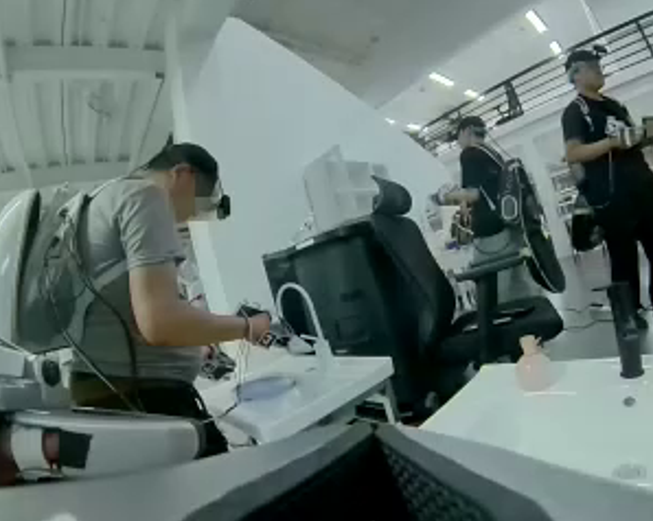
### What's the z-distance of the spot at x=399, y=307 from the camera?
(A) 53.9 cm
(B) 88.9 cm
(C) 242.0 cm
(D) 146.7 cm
(D)

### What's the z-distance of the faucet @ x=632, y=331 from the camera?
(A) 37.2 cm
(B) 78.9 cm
(A)

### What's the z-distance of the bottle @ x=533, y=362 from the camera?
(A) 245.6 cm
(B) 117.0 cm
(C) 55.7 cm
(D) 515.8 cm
(C)

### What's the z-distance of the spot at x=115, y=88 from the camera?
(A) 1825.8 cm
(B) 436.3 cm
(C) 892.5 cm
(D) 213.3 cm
(D)

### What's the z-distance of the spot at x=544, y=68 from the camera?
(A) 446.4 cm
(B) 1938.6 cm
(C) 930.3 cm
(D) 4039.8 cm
(A)

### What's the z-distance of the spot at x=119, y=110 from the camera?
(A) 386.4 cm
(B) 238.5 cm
(B)

